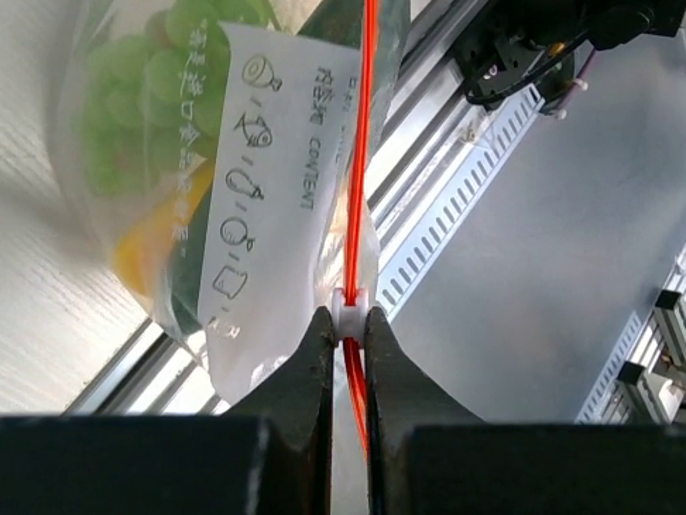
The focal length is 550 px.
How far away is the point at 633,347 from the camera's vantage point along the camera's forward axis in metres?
0.724

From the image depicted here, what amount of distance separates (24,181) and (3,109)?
0.116 feet

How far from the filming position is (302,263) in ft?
0.610

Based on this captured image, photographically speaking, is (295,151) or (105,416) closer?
(105,416)

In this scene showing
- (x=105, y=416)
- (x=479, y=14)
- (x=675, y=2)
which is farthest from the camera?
(x=479, y=14)

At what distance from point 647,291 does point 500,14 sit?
0.459 meters

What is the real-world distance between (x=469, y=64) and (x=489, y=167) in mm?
94

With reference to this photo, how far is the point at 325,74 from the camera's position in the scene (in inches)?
6.86

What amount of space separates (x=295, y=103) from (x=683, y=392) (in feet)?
3.011

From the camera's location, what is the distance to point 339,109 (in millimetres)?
175

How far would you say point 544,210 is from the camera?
0.553m

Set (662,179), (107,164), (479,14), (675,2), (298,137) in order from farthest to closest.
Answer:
(662,179)
(479,14)
(675,2)
(107,164)
(298,137)

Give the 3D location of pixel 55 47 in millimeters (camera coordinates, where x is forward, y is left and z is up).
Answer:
(278, 145, 106)

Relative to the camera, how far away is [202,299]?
7.94 inches

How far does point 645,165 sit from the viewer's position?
0.671 metres

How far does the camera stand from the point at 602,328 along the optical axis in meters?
0.663

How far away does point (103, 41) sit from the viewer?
0.268 meters

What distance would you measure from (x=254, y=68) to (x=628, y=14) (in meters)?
0.327

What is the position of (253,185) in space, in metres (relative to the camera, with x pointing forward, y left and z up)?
(0.186, 0.030, 0.024)

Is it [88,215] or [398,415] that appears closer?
[398,415]

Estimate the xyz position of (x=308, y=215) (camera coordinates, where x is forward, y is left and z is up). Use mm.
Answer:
(183, 11, 14)

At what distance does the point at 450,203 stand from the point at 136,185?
0.285m

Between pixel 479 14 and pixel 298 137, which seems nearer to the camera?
pixel 298 137
